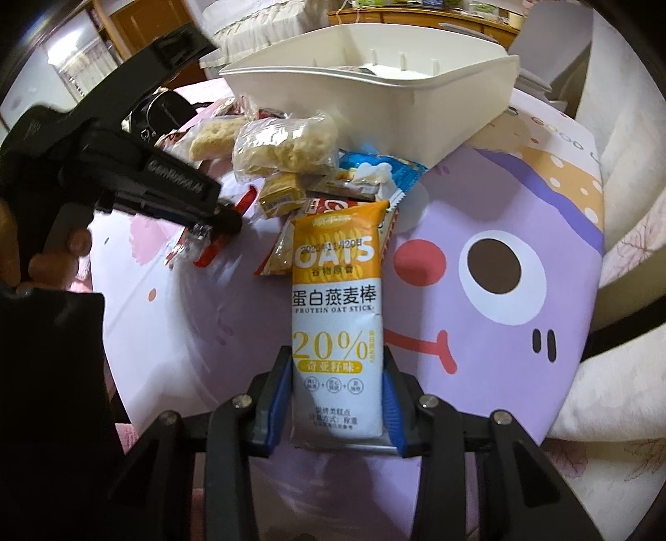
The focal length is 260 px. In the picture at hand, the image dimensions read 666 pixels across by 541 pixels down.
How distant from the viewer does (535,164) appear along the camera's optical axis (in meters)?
0.168

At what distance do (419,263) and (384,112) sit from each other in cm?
9.9

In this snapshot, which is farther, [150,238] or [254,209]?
[150,238]

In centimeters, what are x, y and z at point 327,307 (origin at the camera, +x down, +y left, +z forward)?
(0.9, 0.3, 11.0)

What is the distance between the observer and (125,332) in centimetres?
18.6

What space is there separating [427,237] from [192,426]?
0.164 m

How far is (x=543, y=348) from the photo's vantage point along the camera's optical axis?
4.46 inches

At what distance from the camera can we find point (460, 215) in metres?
0.161

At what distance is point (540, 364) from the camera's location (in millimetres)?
110

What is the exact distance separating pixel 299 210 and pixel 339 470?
16.4 cm

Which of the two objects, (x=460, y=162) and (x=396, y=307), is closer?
(x=396, y=307)

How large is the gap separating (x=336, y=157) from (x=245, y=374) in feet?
0.519

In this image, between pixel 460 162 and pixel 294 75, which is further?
pixel 460 162

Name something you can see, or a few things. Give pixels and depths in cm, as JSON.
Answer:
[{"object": "white plastic bin", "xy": [375, 96], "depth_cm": 12.1}]

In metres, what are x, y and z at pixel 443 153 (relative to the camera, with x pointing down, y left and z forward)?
(-0.106, -0.086, 0.170)

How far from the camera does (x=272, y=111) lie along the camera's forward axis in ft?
0.625

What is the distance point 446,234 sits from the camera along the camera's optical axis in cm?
15.8

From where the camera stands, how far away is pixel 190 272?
0.629 ft
